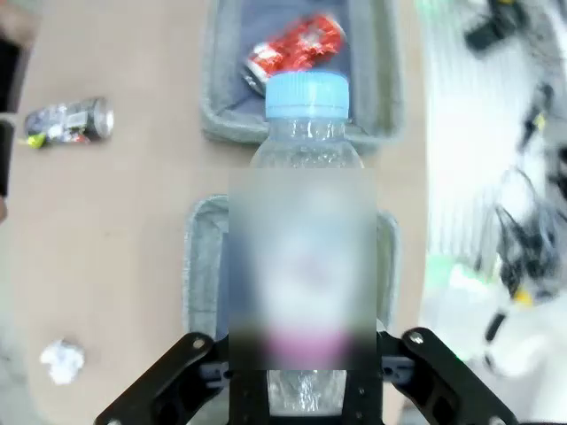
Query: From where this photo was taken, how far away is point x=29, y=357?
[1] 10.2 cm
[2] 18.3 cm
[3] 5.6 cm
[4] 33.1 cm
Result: 4
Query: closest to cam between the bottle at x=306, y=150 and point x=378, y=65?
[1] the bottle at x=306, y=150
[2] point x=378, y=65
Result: 1
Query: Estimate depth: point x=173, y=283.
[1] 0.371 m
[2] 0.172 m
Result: 1
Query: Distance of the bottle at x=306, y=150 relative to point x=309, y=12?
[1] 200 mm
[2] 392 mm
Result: 2
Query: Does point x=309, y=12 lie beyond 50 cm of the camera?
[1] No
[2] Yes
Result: 1
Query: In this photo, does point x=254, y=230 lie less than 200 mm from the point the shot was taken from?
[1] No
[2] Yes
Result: 2
